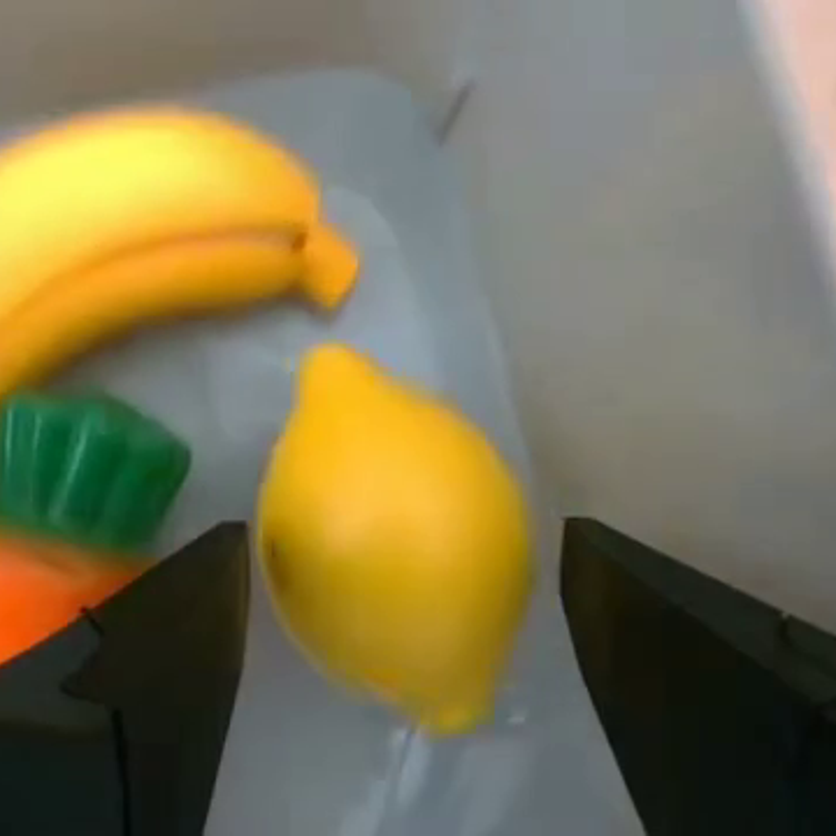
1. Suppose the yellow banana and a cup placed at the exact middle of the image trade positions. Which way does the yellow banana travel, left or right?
right
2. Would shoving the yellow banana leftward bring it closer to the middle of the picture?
no
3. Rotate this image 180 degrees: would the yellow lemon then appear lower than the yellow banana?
no
